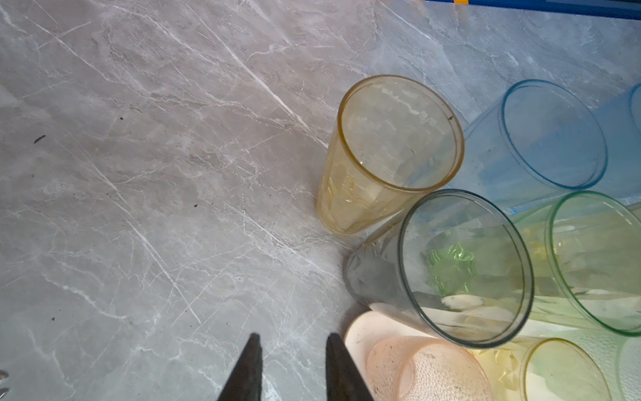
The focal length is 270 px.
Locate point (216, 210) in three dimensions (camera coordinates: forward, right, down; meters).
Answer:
(0.273, -0.111, 0.009)

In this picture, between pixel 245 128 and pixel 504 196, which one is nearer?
pixel 504 196

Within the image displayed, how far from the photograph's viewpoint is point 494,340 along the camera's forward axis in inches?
6.05

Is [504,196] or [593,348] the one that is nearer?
[504,196]

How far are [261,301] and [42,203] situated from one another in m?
0.23

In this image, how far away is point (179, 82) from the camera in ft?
0.99

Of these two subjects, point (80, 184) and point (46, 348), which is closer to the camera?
point (46, 348)

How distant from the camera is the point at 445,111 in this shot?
0.626 feet

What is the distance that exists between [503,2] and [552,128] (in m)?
0.40

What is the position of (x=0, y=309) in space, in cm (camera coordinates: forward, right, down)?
(20.7, -27.7, 8.8)

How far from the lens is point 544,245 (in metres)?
0.18

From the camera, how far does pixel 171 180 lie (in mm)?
271

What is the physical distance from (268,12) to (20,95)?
302mm

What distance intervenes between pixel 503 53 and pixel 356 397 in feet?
1.73

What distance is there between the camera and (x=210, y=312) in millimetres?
246

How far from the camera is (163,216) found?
25.9 centimetres

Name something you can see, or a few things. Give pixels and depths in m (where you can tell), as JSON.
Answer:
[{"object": "counter", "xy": [108, 148], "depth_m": 0.264}, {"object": "pink glass", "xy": [431, 389]}]

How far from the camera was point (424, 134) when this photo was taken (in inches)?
8.16
